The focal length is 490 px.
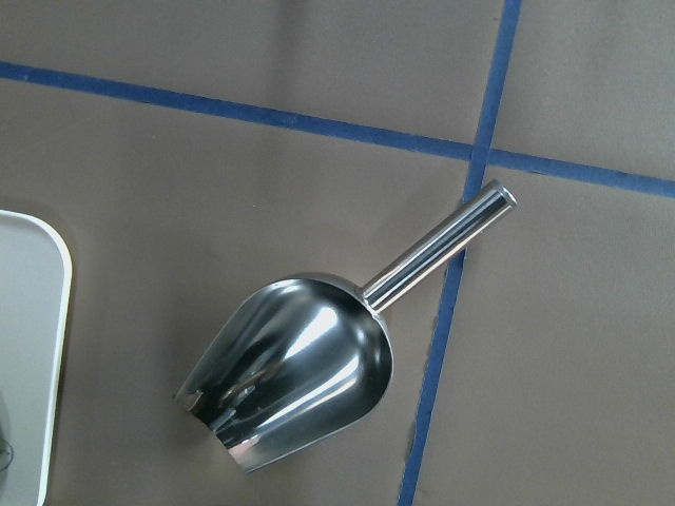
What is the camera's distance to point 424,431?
0.32 meters

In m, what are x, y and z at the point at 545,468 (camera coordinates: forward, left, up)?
(0.323, -0.137, -0.144)

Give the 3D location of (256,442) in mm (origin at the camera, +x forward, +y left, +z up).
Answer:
(306, 52, -120)

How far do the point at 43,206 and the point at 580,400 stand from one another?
36.7 cm

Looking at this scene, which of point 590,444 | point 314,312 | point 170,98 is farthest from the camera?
point 590,444

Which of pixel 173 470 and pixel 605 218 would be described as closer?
pixel 605 218

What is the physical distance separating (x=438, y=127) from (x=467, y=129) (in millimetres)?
18

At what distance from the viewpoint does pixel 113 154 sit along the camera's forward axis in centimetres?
30.5

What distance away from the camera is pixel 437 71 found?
293 mm

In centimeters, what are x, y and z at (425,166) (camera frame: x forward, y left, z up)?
(30.0, -5.3, 5.3)

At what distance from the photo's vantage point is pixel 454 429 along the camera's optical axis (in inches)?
12.66

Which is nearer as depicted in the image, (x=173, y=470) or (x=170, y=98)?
(x=170, y=98)

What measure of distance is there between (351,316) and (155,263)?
0.440 ft

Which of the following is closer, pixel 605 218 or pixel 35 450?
pixel 605 218

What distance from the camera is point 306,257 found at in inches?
12.24

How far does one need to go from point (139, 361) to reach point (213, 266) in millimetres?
81

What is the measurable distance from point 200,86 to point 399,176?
133mm

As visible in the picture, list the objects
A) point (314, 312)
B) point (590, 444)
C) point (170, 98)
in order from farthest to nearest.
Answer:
1. point (590, 444)
2. point (170, 98)
3. point (314, 312)

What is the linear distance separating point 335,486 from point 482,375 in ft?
0.41

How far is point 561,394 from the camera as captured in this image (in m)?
0.32

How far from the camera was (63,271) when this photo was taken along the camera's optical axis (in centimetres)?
31.0

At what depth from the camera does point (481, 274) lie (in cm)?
30.8

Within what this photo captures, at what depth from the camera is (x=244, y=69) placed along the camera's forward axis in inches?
11.68
